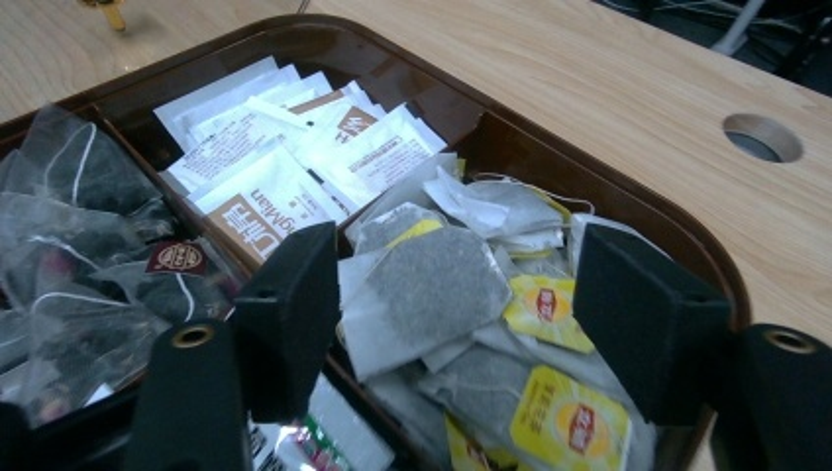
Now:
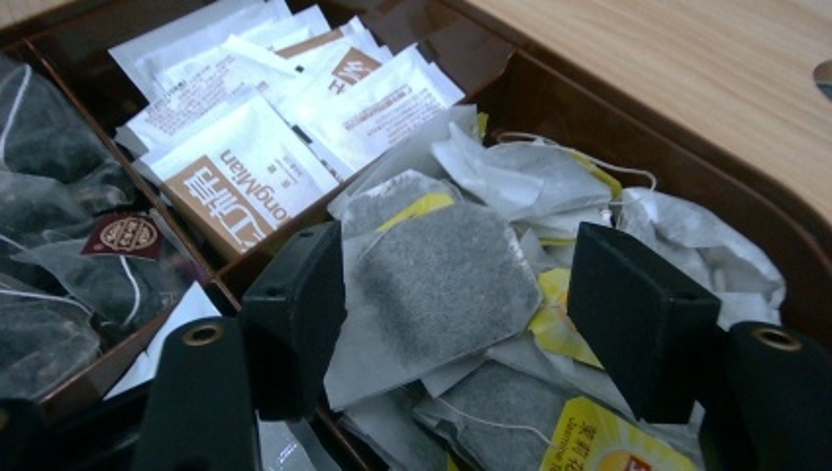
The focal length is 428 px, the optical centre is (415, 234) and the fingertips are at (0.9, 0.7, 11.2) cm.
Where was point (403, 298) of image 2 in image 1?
[408, 295]
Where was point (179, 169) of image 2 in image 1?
[218, 205]
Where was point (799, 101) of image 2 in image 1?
[712, 145]
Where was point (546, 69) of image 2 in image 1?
[509, 125]
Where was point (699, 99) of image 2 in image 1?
[636, 145]
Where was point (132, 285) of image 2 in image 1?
[186, 296]
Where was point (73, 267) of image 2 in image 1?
[138, 283]
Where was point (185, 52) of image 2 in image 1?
[214, 110]
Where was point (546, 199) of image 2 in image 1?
[512, 222]
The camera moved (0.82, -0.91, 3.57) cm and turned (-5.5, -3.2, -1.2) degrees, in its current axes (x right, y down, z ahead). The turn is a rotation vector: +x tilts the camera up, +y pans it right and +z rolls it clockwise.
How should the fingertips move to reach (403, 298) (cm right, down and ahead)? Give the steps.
Match in image 1: (408, 295)
Lens distortion: small
Corrected for the turn = (408, 295) rotated by (5.5, 3.2, 1.2) degrees = (431, 254)
Disparity in y = 254 - 298 = -44 px
Pixels from centre = 254 - 234 = 20 px
Depth = (focal length * move down - pixels from centre * move ahead) / disparity = (428 * (-0.91) - 20 * 3.57) / (-44) = (-389.48 - 71.4) / (-44) = -460.88 / (-44) = 10.5 cm
Right of the camera = (x - centre x) * depth / focal length = (403 - 415) * 10.5 / 428 = -0.3 cm
Down from the camera = (y - centre y) * depth / focal length = (298 - 234) * 10.5 / 428 = 1.6 cm
Offset = (right, down, depth) - fingertips = (-0.3, 1.6, 10.5) - (0.9, 0.7, 11.2) = (-1.2, 0.9, -0.7) cm
Between the fingers? yes
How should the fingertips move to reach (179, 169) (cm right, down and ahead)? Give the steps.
Match in image 1: (218, 205)
Lens distortion: small
Corrected for the turn = (218, 205) rotated by (5.5, 3.2, 1.2) degrees = (245, 161)
Disparity in x = 245 - 179 = 66 px
Pixels from centre = 245 - 415 = -170 px
Depth = (focal length * move right - pixels from centre * move ahead) / disparity = (428 * 0.82 - (-170) * 3.57) / 66 = (350.96 - (-606.9)) / 66 = 957.86 / 66 = 14.5 cm
Right of the camera = (x - centre x) * depth / focal length = (179 - 415) * 14.5 / 428 = -8.0 cm
Down from the camera = (y - centre y) * depth / focal length = (169 - 234) * 14.5 / 428 = -2.2 cm
Offset = (right, down, depth) - fingertips = (-8.0, -2.2, 14.5) - (0.9, 0.7, 11.2) = (-8.9, -2.9, 3.3) cm
Between the fingers? no
